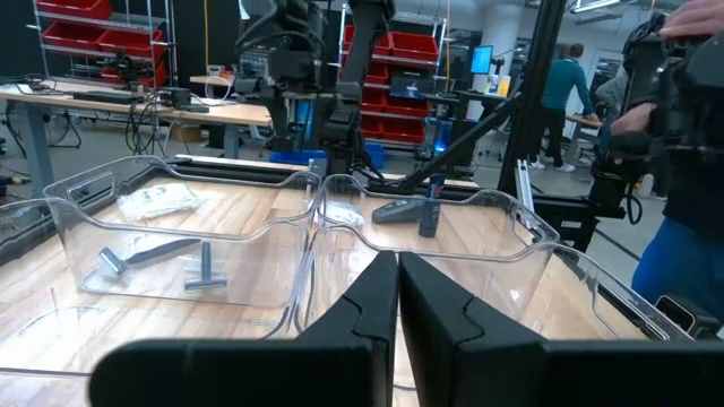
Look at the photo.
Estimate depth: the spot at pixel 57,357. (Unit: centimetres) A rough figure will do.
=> approx. 29 centimetres
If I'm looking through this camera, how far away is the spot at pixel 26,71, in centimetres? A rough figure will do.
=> approx. 354 centimetres
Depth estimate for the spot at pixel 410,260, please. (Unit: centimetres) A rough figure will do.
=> approx. 10 centimetres
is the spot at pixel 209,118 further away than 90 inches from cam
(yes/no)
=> no
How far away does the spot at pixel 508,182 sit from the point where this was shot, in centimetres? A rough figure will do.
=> approx. 77 centimetres
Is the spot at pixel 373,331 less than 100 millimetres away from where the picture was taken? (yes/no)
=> yes
